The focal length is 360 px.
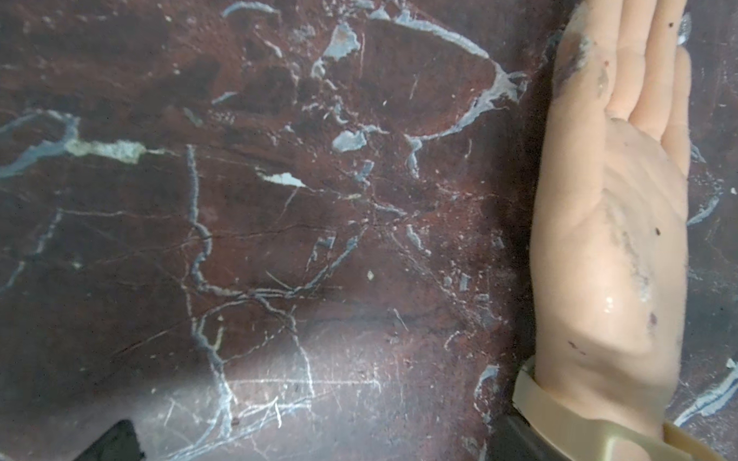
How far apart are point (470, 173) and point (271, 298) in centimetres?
9.4

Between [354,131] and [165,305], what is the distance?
85 millimetres

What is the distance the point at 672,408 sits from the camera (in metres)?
0.24

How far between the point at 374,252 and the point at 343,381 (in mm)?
48

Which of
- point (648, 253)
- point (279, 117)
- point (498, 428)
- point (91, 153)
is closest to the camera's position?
point (91, 153)

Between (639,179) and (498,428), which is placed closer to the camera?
(639,179)

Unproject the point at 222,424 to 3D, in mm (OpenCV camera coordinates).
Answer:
(-52, 63, 120)

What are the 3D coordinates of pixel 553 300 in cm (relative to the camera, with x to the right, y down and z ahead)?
(6.2, 2.3, 13.8)

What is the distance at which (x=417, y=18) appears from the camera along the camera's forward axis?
14.0 centimetres

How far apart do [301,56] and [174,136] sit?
49 millimetres

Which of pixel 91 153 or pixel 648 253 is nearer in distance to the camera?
pixel 91 153

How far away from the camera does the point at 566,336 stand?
0.14 m

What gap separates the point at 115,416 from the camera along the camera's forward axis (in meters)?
0.10

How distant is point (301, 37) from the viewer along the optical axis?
0.12 metres

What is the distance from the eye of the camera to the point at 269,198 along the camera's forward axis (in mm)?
120

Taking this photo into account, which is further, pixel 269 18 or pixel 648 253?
pixel 648 253

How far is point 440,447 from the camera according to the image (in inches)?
6.50

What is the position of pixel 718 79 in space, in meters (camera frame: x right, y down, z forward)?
(0.185, -0.077, 0.228)

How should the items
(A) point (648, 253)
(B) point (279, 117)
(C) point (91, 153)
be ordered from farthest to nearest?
(A) point (648, 253) > (B) point (279, 117) > (C) point (91, 153)

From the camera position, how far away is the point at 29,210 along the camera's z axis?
0.293 feet

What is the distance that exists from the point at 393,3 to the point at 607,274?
0.371 feet

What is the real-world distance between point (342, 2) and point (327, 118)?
38 mm

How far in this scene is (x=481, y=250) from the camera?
165 mm
